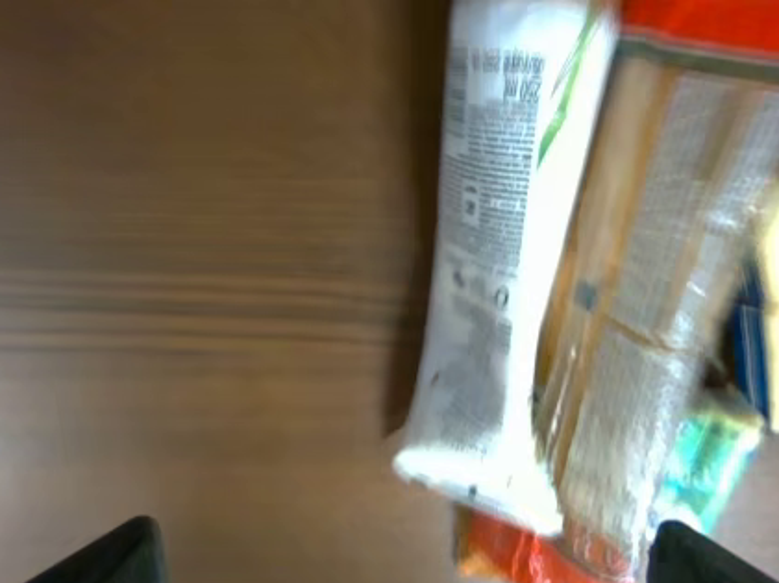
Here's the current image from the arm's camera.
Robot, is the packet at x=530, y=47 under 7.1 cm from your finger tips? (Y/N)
N
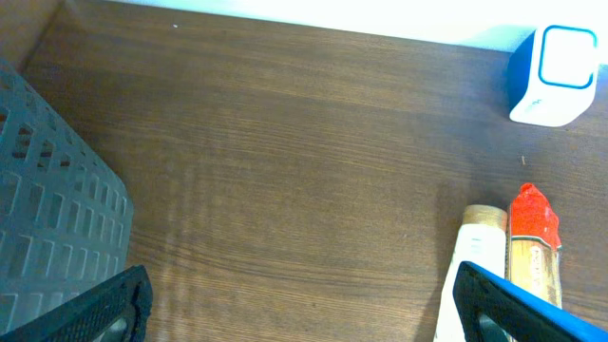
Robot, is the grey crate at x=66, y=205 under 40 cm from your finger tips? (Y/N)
Y
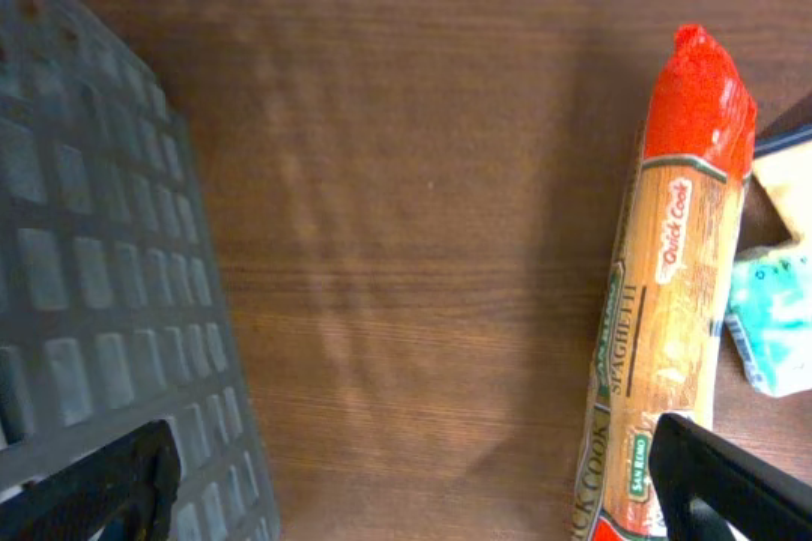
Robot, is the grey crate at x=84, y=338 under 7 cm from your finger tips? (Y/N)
N
